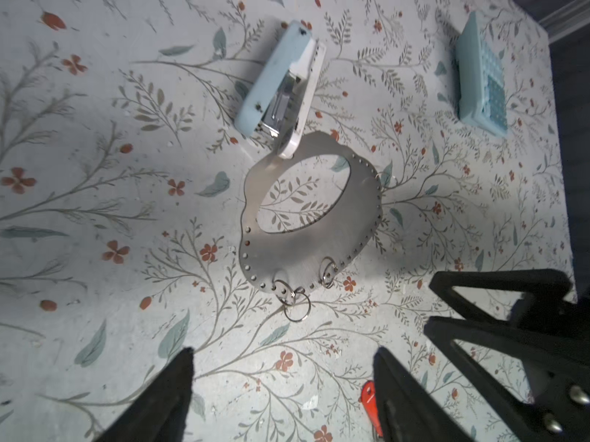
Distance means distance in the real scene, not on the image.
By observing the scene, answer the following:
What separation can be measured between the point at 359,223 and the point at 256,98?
0.485 ft

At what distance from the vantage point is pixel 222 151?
0.194m

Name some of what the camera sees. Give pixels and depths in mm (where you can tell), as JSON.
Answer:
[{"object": "pale blue stapler", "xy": [273, 84], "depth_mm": 189}, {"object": "keyring", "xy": [285, 291]}]

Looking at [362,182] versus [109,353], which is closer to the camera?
[109,353]

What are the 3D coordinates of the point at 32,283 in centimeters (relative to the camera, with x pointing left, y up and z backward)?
(15.0, -3.3, -13.4)

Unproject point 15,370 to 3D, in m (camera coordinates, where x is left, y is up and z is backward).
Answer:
(0.153, -0.076, -0.127)

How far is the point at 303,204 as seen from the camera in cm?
22.7

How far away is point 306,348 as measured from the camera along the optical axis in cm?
21.5

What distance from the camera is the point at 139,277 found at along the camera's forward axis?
0.523ft

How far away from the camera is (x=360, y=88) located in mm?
274

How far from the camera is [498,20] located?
0.452 meters

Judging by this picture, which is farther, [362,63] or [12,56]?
[362,63]

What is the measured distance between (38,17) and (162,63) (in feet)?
0.228

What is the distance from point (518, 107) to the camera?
1.507 ft

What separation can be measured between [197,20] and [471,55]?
335mm

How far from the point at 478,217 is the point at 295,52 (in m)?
0.326

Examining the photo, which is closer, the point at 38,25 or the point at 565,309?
the point at 38,25

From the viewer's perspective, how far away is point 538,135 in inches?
19.23
